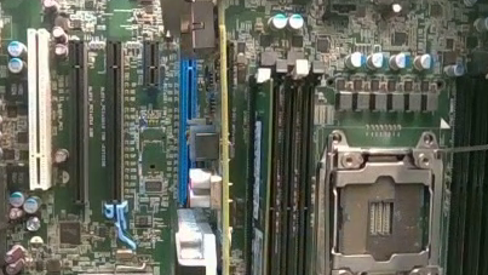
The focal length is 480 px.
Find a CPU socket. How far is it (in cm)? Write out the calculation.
Location: (379, 194)
Endpoints: (316, 216), (441, 218)
Apparent size = sqrt((441 - 316)^2 + (218 - 216)^2) = 125 px
True size: about 7.7 cm
Depth = focal length * true size / apparent size = 480 * 7.7 / 125 = 29.6 cm
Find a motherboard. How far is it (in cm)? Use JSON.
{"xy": [372, 67], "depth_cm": 27.3}
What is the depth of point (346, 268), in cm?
28.2
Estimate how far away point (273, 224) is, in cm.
27.7
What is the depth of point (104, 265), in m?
0.28
